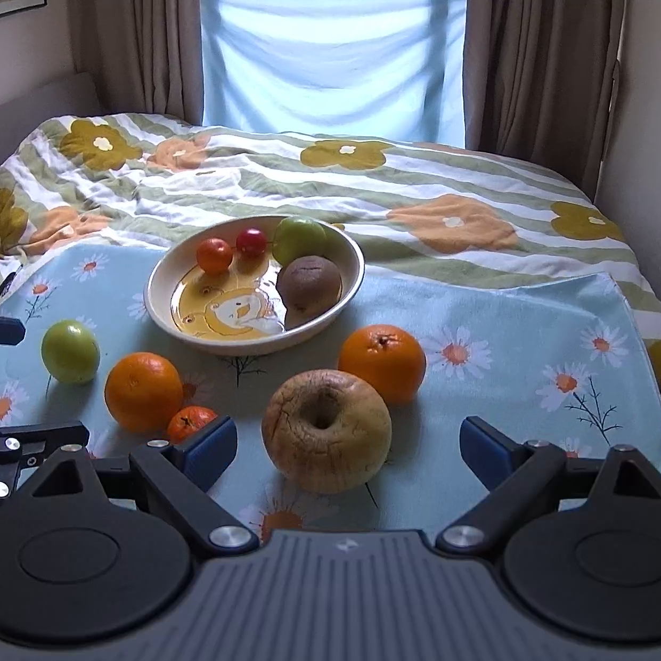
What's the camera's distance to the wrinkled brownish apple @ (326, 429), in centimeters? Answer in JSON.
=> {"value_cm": 20.4}
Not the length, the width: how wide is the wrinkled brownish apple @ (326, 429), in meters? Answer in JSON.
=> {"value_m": 0.070}
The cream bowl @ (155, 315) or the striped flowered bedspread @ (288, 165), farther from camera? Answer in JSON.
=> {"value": "striped flowered bedspread"}
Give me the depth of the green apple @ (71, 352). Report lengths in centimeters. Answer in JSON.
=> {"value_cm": 26.0}
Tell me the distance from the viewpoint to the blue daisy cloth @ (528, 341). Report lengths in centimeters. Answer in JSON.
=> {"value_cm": 32.5}
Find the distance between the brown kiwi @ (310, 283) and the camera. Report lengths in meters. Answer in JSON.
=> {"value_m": 0.319}
